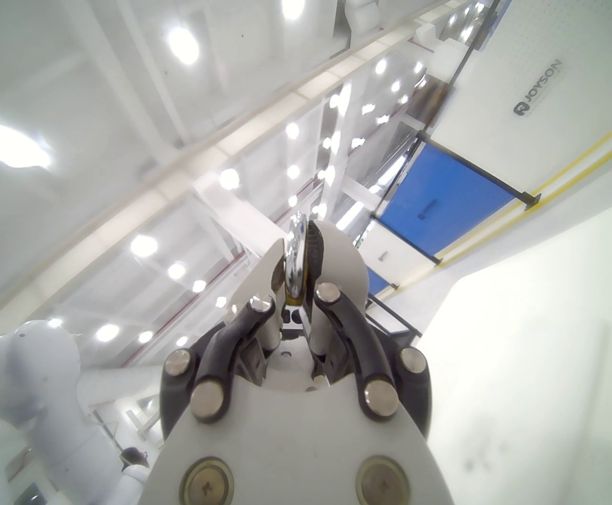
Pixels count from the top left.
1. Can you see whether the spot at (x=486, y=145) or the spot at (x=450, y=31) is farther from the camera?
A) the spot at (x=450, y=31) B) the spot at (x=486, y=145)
A)
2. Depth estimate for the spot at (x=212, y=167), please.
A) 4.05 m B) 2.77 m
B)
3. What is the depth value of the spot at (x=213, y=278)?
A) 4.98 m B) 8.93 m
A)
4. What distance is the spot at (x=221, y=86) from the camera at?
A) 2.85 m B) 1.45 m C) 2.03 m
A)
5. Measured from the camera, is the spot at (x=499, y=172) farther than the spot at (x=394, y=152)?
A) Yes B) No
B)
